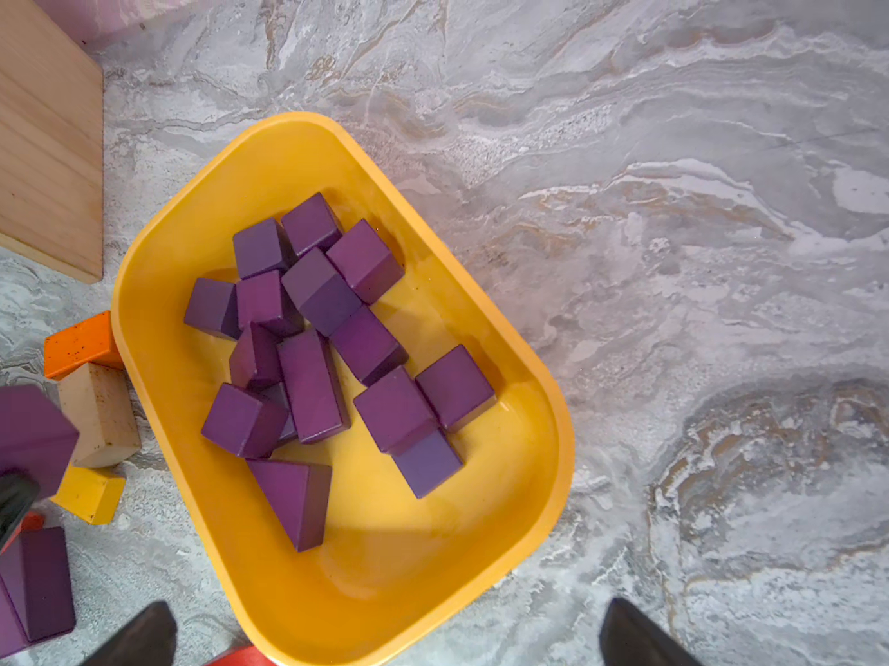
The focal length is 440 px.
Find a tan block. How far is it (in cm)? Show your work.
Pixel: (94, 400)
Edges: (88, 364), (108, 466)
Size in the image = sqrt((108 - 88)^2 + (466 - 364)^2) = 104 px
True size ≈ 6.6 cm
Depth = focal length * true size / size in the image = 440 * 6.6 / 104 = 27.9 cm
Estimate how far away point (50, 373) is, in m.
0.303
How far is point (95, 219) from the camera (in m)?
0.351
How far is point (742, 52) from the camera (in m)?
0.234
